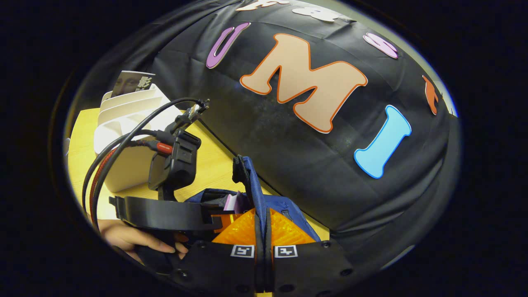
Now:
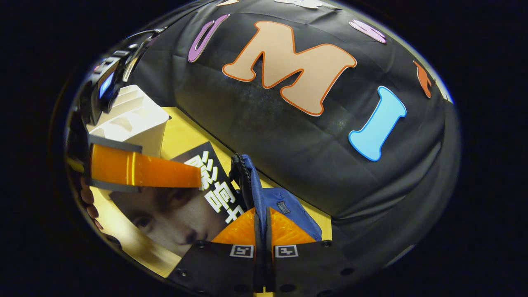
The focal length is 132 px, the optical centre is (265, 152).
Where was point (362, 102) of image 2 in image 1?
[370, 121]
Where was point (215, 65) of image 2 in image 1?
[233, 74]
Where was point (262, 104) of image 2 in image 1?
[275, 118]
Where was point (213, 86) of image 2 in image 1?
[229, 96]
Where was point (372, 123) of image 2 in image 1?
[377, 142]
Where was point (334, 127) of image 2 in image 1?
[341, 145]
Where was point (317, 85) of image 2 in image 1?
[328, 103]
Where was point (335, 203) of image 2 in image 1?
[335, 217]
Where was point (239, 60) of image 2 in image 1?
[256, 72]
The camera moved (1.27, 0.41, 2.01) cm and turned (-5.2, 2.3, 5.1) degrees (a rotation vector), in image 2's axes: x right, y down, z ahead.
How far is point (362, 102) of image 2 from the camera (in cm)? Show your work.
In image 1: (370, 121)
Lens distortion: too large to triangulate
Estimated depth ≈ 32.8 cm
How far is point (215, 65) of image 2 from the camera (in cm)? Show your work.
In image 1: (233, 74)
Lens distortion: too large to triangulate
Estimated depth ≈ 39.3 cm
